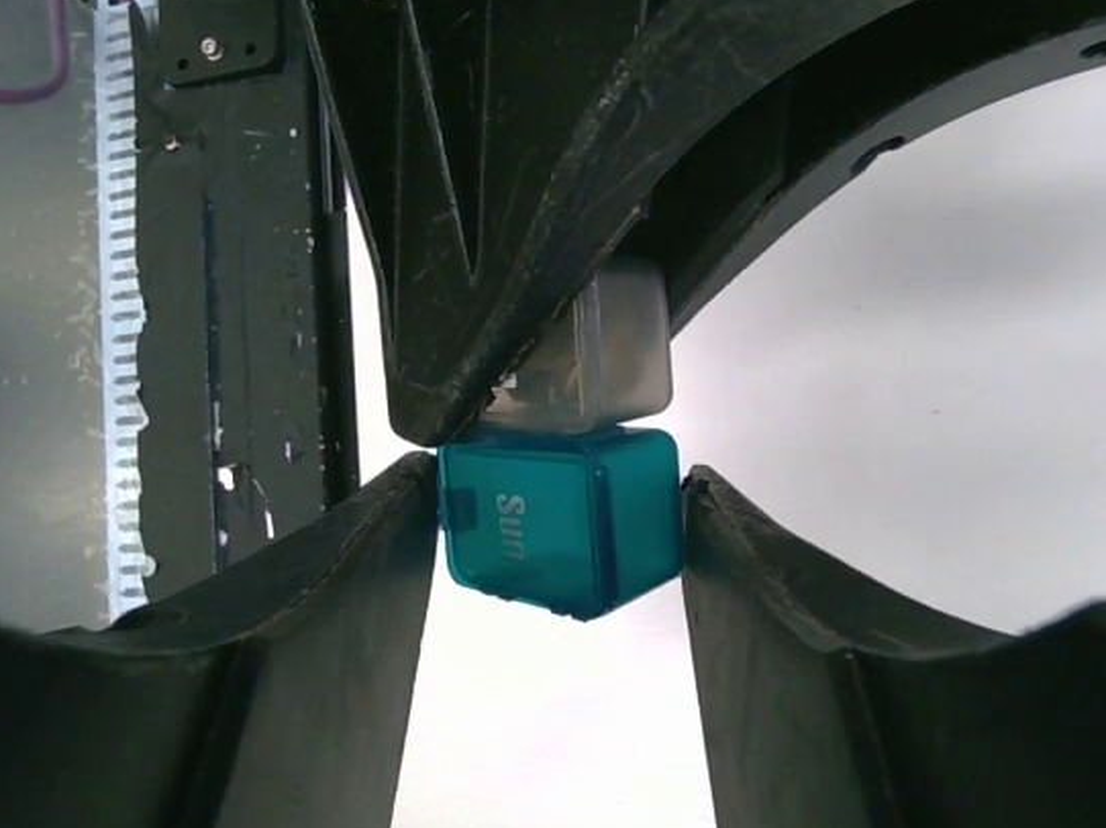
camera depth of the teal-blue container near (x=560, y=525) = 12.3 centimetres
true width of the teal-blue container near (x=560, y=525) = 2.7 centimetres
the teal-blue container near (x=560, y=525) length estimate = 4.1 centimetres
